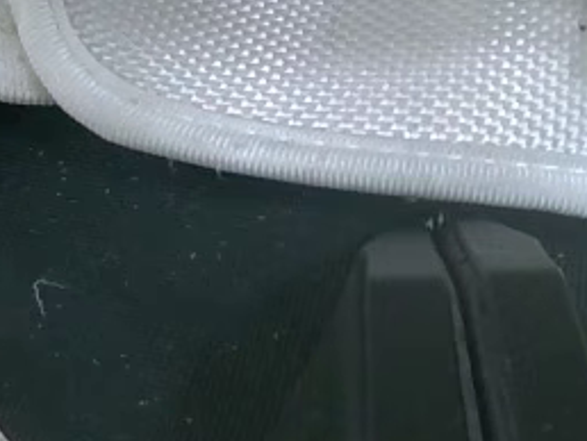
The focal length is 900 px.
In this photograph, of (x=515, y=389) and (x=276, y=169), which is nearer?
(x=515, y=389)

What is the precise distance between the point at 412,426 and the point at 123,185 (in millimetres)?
58

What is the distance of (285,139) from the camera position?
10.2 centimetres

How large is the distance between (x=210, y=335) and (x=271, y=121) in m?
0.025

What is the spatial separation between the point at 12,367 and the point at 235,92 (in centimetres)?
4.0

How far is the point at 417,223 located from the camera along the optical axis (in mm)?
101

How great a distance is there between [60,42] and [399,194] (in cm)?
4.3

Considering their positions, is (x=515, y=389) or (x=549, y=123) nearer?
(x=515, y=389)

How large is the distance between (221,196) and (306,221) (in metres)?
0.010

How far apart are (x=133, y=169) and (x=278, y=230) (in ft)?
0.065

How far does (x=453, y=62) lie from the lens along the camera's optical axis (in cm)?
10.3

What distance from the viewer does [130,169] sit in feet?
0.356

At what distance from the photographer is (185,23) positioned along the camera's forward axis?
108 mm

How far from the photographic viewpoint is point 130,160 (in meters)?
0.109

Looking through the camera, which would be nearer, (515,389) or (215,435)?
(515,389)

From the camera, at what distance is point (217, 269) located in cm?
10.2

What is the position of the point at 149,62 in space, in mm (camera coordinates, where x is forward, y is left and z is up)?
(107, 17, 19)

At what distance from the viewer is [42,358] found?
10.1 cm

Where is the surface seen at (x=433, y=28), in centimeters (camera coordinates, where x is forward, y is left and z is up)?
(10.5, -1.7, 2.3)

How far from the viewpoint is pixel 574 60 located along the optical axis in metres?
0.101

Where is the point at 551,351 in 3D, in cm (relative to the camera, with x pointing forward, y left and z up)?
(6.5, -1.9, -1.0)
